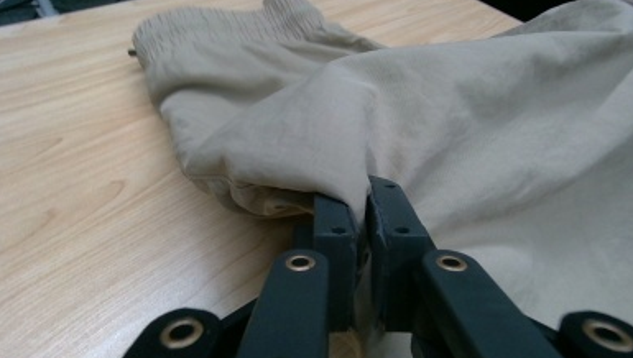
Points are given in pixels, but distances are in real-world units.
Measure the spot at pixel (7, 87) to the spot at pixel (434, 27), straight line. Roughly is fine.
17 inches
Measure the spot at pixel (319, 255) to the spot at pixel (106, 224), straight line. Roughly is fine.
8 inches
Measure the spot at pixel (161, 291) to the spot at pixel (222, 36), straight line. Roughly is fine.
9 inches
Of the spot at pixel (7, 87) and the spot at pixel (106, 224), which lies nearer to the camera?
the spot at pixel (106, 224)
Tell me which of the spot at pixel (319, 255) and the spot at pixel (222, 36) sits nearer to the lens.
the spot at pixel (319, 255)
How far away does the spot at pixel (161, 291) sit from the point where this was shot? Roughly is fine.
8 inches
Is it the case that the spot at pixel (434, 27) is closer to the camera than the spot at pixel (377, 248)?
nope
